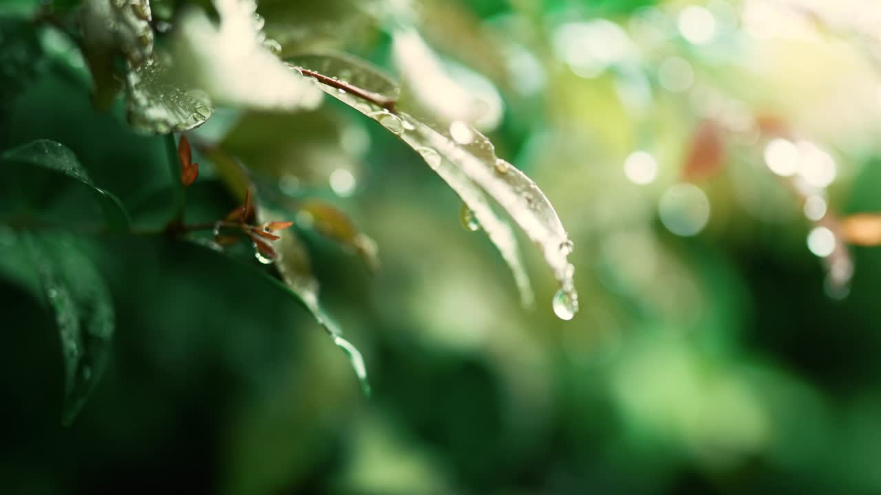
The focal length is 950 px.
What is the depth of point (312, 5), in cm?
18.5
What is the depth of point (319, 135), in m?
0.217
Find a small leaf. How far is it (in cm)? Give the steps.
Position in the image: (75, 313)
Edges: (57, 236), (82, 407)
Size in pixels = √((82 − 57)² + (407 − 236)²) = 173 px
Physical size ≈ 3.0 cm
Distance from the camera = focal length × physical size ÷ size in pixels = 950 × 3.0 ÷ 173 = 16.5 cm
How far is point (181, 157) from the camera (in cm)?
14.7
